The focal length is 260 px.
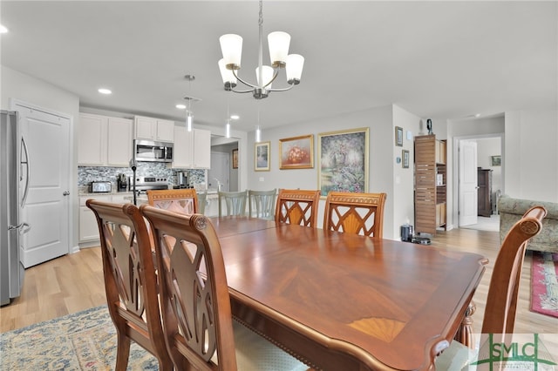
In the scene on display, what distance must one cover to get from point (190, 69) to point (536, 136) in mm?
6098

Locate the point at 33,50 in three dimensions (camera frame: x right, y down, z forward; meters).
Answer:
(-2.38, -1.31, 2.56)

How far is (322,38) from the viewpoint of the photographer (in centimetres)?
232

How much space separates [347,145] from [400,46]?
256 cm

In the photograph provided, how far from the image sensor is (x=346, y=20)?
6.79 feet

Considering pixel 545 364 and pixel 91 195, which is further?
pixel 91 195

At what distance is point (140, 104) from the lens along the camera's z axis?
171 inches

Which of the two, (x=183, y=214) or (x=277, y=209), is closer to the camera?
(x=183, y=214)

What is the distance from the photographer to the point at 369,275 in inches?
40.3

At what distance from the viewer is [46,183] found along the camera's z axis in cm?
350

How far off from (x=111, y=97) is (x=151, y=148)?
1124 millimetres

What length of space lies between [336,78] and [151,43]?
2.06 meters

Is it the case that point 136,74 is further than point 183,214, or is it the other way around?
point 136,74

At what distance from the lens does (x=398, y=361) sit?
0.54 m

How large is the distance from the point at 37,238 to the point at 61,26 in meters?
2.66

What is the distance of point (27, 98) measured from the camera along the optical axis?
3.18 m

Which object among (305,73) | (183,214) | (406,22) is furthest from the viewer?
(305,73)

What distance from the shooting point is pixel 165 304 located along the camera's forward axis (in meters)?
0.98

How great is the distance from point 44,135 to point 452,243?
6.41m

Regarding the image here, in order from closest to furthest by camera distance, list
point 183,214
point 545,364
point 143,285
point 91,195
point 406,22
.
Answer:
point 183,214 → point 143,285 → point 545,364 → point 406,22 → point 91,195

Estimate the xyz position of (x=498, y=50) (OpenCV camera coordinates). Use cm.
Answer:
(212, -130, 255)

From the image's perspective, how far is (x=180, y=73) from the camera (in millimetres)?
3064

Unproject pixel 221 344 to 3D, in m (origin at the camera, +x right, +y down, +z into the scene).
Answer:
(-0.16, 0.43, 0.72)
